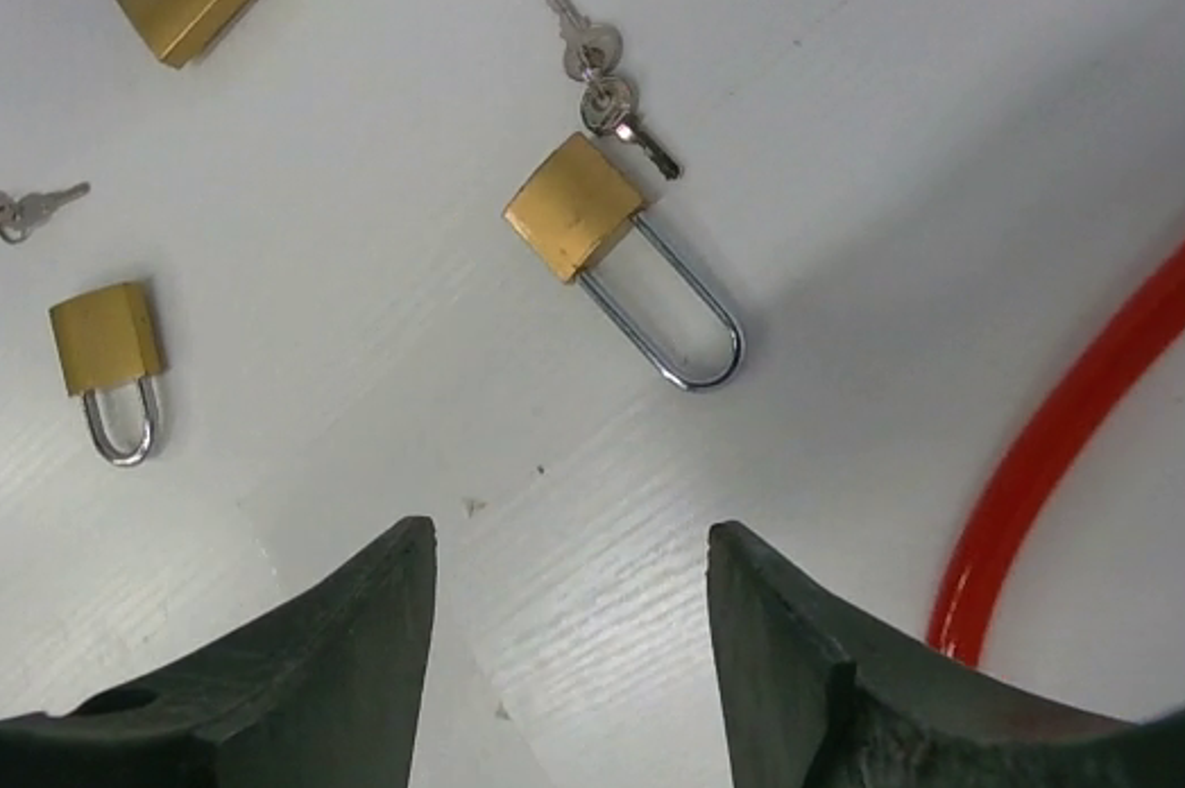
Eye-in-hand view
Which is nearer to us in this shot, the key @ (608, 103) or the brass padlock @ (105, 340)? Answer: key
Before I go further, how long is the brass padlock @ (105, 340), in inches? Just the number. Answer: 2.3
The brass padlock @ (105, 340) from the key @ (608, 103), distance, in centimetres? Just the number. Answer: 18.0
